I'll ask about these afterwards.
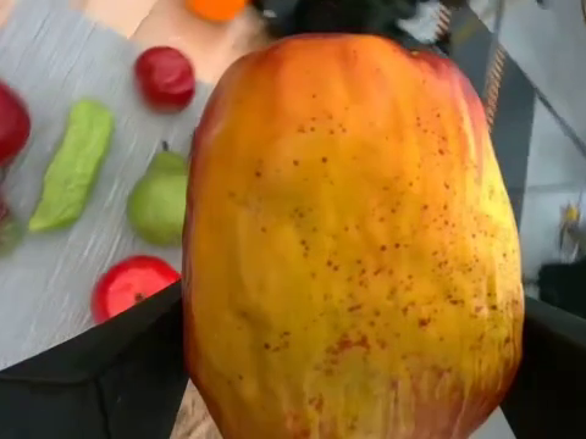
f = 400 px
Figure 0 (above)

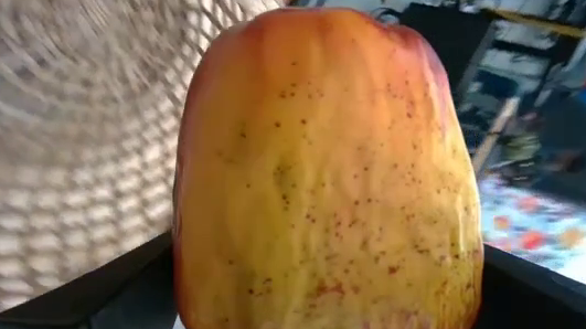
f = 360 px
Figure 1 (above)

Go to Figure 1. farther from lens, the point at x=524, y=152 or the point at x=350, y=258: the point at x=524, y=152
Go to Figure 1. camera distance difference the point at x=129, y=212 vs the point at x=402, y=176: 349 millimeters
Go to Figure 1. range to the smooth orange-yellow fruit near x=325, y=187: 68 millimeters
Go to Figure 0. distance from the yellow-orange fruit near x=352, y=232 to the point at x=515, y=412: 57 millimeters
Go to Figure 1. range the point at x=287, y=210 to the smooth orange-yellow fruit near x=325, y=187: 8 millimeters
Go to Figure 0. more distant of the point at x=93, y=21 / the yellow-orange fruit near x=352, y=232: the point at x=93, y=21
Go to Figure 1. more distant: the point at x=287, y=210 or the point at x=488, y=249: the point at x=488, y=249
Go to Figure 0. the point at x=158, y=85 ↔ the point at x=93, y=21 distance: 103 millimeters
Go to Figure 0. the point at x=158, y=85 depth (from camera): 384 millimeters
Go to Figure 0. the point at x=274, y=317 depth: 67 millimeters
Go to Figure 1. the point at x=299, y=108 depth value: 68 millimeters
